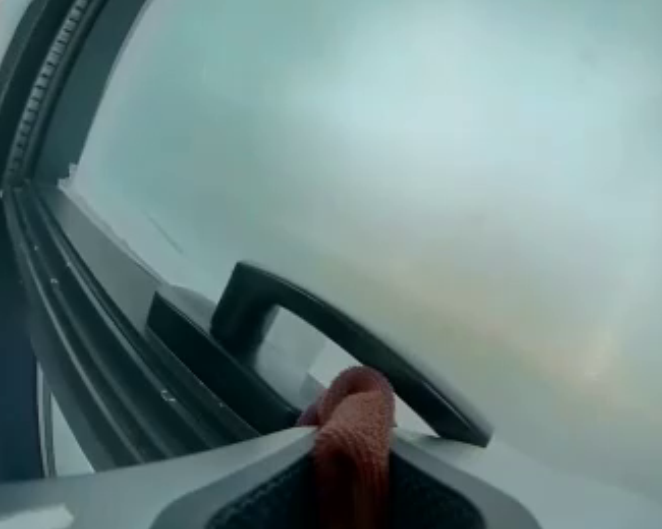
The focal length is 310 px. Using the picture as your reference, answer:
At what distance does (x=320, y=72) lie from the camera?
0.557 ft

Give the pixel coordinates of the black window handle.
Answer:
[316, 324]

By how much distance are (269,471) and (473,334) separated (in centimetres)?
9.7

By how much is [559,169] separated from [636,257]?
50mm

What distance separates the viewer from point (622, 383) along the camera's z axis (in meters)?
0.09

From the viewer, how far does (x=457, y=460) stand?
2.90 inches

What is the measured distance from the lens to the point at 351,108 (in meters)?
0.16

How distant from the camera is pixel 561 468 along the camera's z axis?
0.10m

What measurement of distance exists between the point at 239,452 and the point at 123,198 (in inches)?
11.02

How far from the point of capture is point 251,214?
183 millimetres

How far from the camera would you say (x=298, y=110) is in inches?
6.87

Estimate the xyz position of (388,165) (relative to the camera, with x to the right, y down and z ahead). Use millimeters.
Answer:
(28, -49, 146)

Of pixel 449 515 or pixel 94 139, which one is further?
pixel 94 139

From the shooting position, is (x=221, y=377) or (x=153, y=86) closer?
(x=221, y=377)

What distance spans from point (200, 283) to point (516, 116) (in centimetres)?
20.4

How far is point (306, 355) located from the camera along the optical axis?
15.7 centimetres

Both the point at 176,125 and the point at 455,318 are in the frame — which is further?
the point at 176,125

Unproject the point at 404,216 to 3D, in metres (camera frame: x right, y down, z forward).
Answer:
(0.034, -0.023, 0.141)
